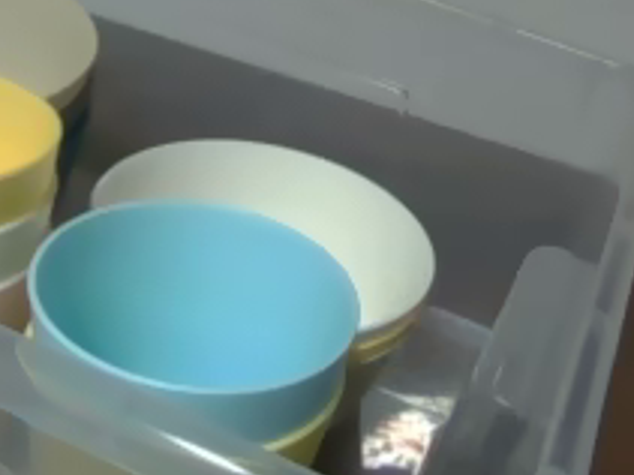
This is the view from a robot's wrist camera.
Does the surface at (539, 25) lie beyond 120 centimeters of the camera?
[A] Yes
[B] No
B
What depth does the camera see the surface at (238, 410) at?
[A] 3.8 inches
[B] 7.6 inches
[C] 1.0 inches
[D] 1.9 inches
B
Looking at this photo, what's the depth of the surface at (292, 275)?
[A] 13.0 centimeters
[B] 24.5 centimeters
B
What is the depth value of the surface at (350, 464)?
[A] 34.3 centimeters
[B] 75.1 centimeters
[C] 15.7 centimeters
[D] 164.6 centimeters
A
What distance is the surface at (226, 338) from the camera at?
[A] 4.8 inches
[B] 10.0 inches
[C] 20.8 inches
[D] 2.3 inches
B
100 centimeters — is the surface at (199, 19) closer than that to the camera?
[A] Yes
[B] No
A
